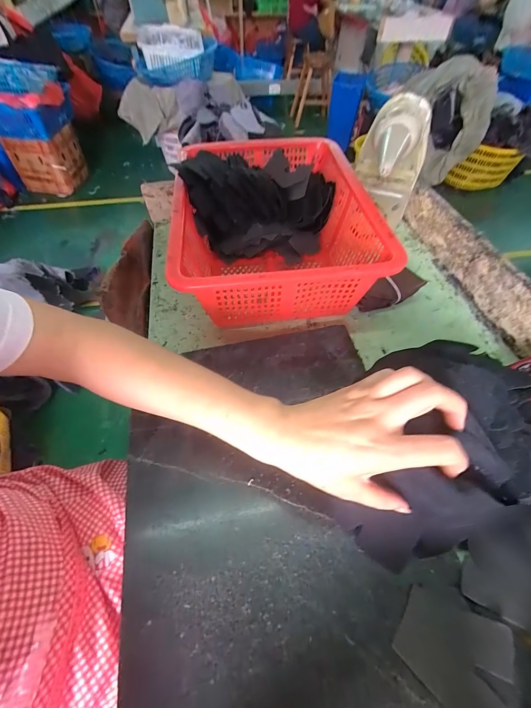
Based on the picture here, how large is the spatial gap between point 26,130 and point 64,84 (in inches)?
13.49

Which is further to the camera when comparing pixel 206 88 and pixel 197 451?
pixel 206 88

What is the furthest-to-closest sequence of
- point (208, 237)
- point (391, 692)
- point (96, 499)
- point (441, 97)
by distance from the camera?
point (441, 97)
point (208, 237)
point (96, 499)
point (391, 692)

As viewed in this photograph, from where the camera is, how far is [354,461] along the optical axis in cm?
21.6

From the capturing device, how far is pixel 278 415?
0.811ft

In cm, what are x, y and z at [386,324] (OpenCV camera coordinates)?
(19.0, -4.6, 47.1)

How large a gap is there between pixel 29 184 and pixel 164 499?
263.5 centimetres

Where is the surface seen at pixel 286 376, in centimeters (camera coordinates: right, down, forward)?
(2.7, 2.9, 38.8)

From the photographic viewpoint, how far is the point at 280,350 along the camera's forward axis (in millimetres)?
407

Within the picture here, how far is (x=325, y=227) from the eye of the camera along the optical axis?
555 mm

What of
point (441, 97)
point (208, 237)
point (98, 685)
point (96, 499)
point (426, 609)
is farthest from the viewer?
point (441, 97)

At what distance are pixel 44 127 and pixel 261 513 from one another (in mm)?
2369

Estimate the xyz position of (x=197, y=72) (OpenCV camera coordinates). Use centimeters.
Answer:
(-43.2, -179.4, 190.8)

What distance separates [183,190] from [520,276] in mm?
501

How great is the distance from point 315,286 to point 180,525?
0.310 meters

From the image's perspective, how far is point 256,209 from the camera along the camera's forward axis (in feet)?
1.715

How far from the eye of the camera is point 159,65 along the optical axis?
1763mm

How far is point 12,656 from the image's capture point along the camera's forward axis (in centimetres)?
25.6

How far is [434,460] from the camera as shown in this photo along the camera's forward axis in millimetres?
201

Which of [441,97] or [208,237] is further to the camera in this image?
[441,97]

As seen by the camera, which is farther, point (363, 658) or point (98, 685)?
point (98, 685)

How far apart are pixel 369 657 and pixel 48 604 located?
0.971ft

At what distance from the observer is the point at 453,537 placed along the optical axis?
0.824ft
